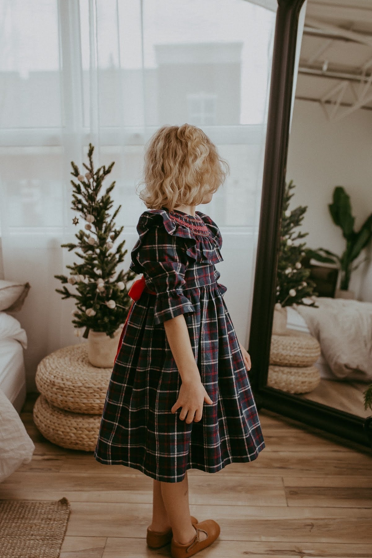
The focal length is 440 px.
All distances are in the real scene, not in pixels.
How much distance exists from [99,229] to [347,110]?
1089 millimetres

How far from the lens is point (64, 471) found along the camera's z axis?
66.6 inches

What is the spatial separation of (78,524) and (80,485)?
212mm

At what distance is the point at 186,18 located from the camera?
6.58 ft

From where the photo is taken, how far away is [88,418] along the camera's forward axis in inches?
70.1

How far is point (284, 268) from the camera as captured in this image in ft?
6.58

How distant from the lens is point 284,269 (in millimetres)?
2010

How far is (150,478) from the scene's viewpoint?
1.68 m

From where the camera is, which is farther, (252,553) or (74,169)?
(74,169)

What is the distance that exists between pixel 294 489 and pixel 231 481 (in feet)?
0.74

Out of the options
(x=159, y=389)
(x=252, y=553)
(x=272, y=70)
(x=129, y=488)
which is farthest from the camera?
(x=272, y=70)

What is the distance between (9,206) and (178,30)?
1147 mm

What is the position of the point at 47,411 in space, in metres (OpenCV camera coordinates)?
(-0.58, 0.55, 1.84)

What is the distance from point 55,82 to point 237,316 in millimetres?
1414

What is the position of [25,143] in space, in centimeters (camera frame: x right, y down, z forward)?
(-77, -65, 211)

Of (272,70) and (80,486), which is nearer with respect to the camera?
(80,486)

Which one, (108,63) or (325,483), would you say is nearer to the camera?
(325,483)

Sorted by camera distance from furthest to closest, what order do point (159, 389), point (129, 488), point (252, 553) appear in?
point (129, 488)
point (252, 553)
point (159, 389)

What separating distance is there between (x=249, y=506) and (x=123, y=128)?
1.65m

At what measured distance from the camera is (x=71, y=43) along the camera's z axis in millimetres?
1988

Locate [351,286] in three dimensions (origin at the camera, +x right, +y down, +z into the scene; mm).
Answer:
(670, 32, 1807)

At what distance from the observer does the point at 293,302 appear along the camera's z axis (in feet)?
6.59

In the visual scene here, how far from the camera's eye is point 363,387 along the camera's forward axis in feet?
5.98
